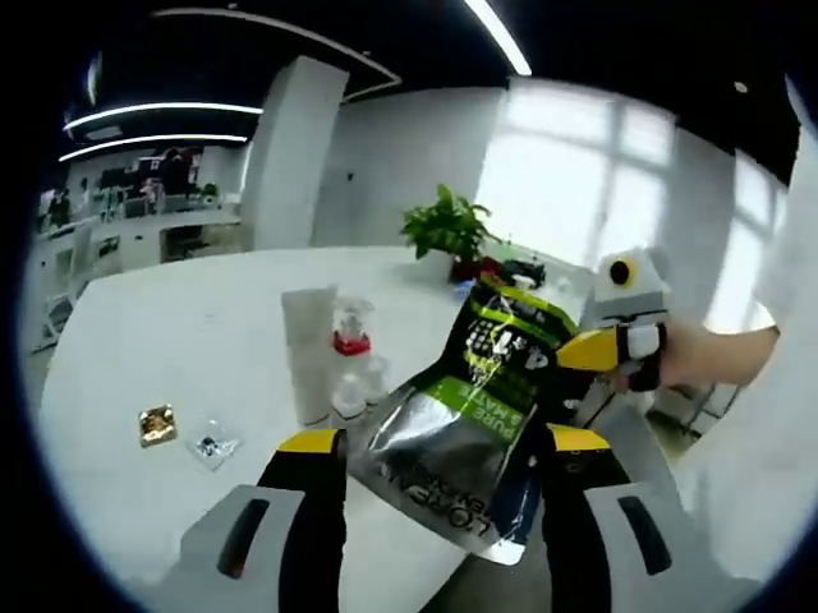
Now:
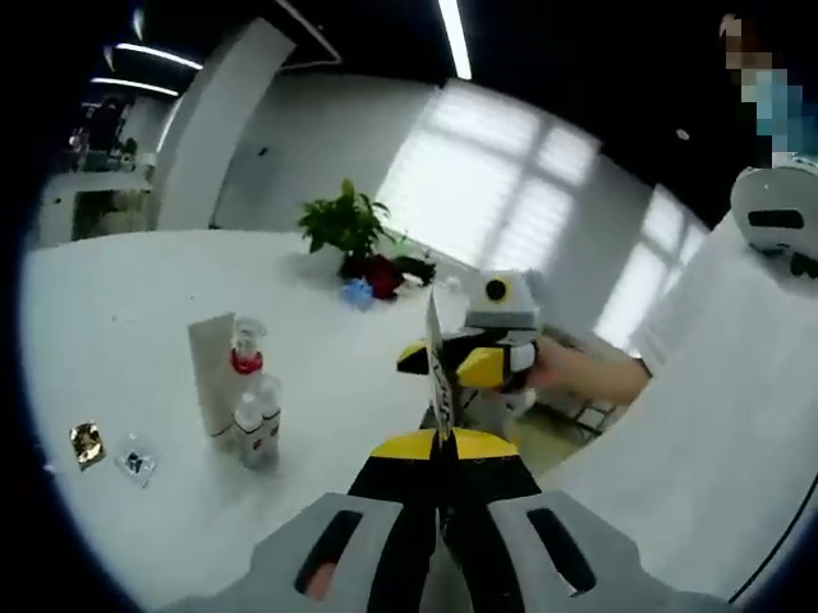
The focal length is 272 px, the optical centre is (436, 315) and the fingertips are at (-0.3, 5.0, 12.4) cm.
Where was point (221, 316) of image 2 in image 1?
[321, 289]
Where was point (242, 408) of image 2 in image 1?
[342, 389]
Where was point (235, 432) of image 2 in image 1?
[333, 420]
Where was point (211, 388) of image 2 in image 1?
[307, 371]
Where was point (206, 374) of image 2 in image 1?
[301, 349]
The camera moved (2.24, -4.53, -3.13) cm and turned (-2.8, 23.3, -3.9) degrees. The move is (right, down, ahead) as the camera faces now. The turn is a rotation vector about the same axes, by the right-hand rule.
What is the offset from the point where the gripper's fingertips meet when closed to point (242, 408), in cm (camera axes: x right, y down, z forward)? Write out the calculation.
Match in image 1: (342, 389)
Lens distortion: too large to triangulate
Estimated depth ≈ 20.8 cm
Right of the camera ≈ -19.4 cm
Down from the camera ≈ 9.3 cm
From the fingertips = (right, down, depth) − fingertips = (-19.4, 9.3, 20.8) − (-0.3, 5.0, 12.4) = (-19.1, 4.3, 8.4) cm
Between the fingers? no
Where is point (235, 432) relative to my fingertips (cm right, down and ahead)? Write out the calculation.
Match in image 1: (333, 420)
Lens distortion: too large to triangulate
Estimated depth ≈ 21.4 cm
Right of the camera ≈ -21.8 cm
Down from the camera ≈ 12.7 cm
From the fingertips = (right, down, depth) − fingertips = (-21.8, 12.7, 21.4) − (-0.3, 5.0, 12.4) = (-21.5, 7.7, 9.0) cm
Between the fingers? no
